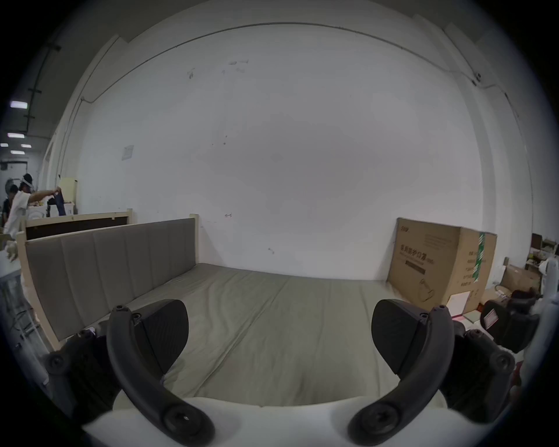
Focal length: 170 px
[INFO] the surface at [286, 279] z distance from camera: 107 cm
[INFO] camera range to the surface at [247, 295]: 81 cm
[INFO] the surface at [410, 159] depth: 98 cm
